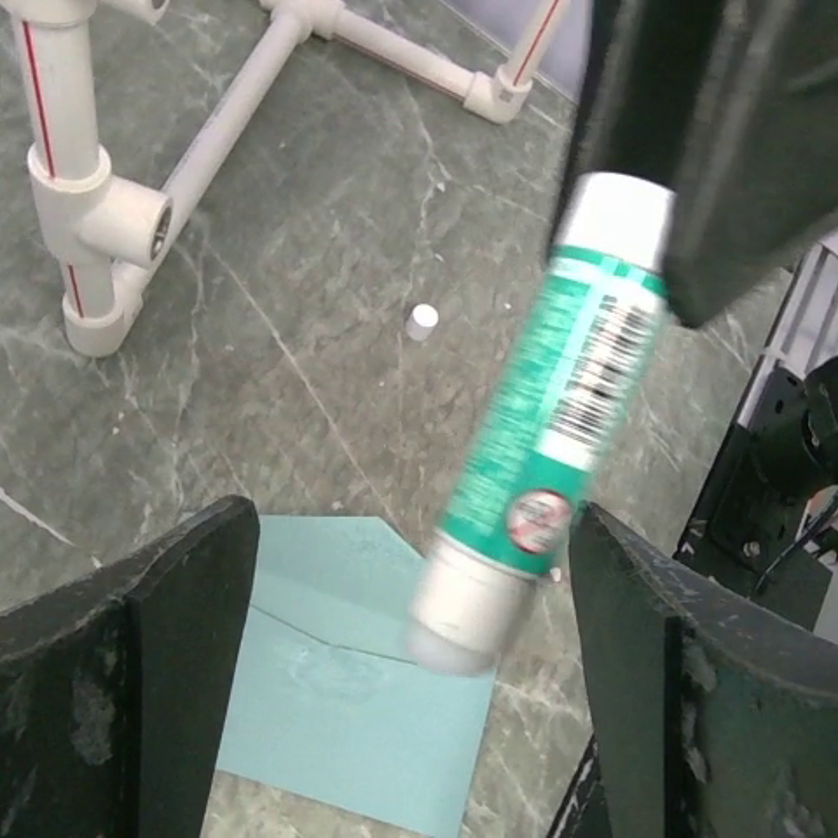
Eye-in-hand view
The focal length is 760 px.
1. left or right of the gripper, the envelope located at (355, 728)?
Left
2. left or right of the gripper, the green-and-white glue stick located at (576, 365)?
Right
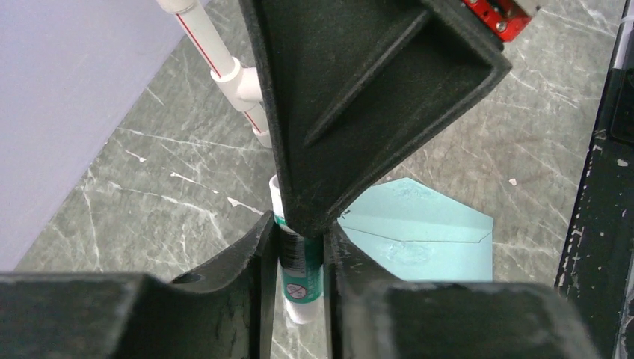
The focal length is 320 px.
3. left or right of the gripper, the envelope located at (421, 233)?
Right
